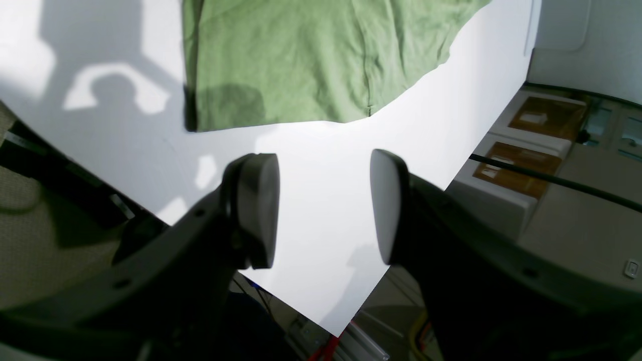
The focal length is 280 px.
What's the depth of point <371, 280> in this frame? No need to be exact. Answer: 59 centimetres
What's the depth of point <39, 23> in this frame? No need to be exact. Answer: 13 centimetres
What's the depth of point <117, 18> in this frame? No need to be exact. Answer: 14 centimetres
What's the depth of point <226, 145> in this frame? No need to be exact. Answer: 22 centimetres
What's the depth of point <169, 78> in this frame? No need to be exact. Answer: 17 centimetres
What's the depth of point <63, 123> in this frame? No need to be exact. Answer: 15 centimetres
